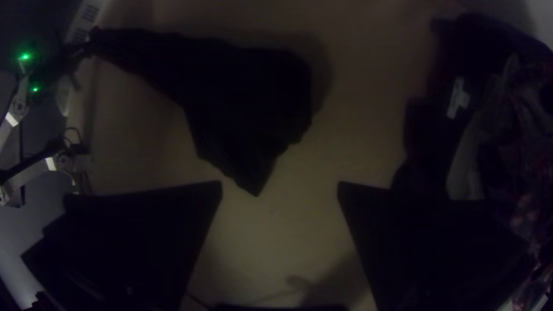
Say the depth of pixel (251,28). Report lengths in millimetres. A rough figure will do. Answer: Roughly 283 mm
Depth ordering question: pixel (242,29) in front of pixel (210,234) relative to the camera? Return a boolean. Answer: True
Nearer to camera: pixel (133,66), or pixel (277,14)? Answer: Pixel (277,14)
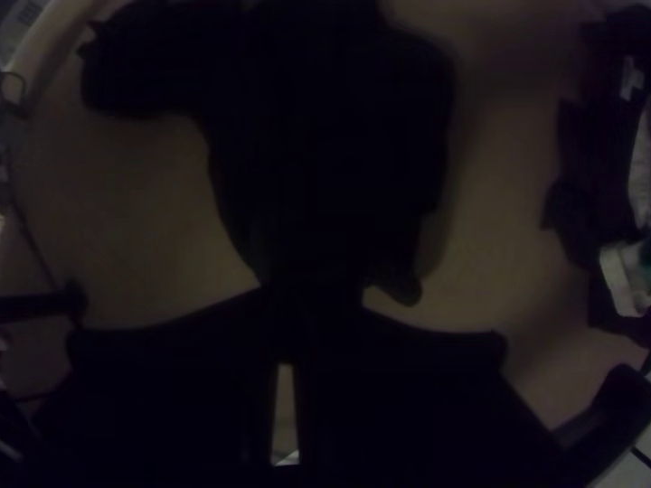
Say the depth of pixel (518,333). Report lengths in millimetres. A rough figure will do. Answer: Roughly 228 mm
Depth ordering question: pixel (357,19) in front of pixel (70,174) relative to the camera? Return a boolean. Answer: True
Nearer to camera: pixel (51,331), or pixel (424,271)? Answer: Pixel (424,271)
